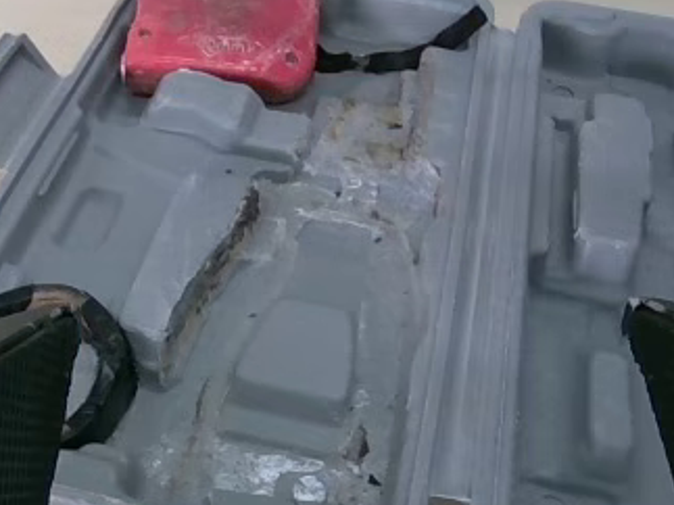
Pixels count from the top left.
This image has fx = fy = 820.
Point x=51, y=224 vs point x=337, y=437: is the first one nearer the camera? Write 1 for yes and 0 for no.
0
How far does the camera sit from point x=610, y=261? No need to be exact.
around 21 cm
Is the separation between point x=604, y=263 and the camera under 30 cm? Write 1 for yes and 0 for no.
1
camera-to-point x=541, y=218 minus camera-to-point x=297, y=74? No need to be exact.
around -3 cm
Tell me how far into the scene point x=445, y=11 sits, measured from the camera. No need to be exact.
around 28 cm
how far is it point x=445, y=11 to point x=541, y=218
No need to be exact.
around 9 cm
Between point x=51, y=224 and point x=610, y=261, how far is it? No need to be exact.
around 15 cm
